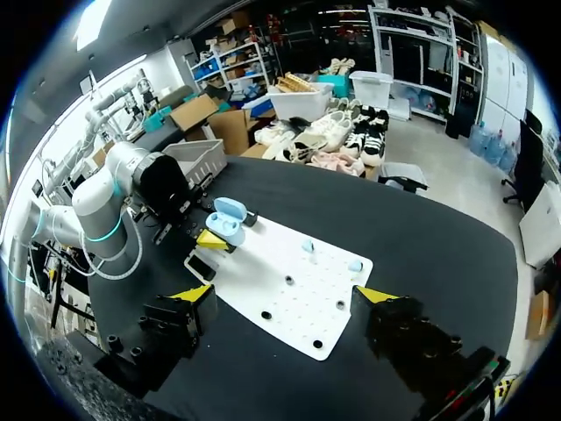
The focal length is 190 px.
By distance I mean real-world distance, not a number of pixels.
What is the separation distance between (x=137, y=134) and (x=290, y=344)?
11.091ft

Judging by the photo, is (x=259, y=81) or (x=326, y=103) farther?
(x=259, y=81)

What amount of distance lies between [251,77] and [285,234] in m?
3.75

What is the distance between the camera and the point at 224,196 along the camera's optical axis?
0.42m

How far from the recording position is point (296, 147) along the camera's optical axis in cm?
75.6

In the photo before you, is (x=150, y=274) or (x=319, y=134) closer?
(x=150, y=274)

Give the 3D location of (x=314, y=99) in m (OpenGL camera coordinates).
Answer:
(0.178, 0.721, -0.925)

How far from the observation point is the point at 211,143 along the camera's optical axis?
0.48 metres

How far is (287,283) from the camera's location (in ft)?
0.84

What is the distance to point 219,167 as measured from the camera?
48.8 cm

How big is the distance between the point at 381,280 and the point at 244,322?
0.693ft

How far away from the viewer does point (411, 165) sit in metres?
1.35

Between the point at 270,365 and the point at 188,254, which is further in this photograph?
the point at 188,254

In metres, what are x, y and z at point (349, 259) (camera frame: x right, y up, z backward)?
(0.096, -0.058, -0.257)

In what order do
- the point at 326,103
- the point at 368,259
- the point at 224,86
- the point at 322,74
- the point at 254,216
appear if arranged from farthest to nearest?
the point at 224,86, the point at 322,74, the point at 326,103, the point at 254,216, the point at 368,259

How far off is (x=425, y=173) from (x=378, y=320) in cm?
185.4

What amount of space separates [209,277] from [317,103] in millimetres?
1102

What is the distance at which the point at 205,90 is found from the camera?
3.23 metres

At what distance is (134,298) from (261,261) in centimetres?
32.8

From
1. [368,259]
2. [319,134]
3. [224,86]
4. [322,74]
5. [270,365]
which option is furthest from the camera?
[224,86]

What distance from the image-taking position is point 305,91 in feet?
3.35

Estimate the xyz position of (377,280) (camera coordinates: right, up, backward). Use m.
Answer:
(0.135, -0.087, -0.235)

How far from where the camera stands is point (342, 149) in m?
0.77
